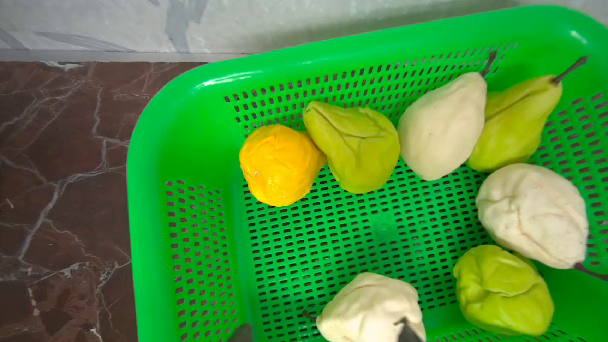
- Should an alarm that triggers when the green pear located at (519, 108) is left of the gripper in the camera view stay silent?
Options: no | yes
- yes
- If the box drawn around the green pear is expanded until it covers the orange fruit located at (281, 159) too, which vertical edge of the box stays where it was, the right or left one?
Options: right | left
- right
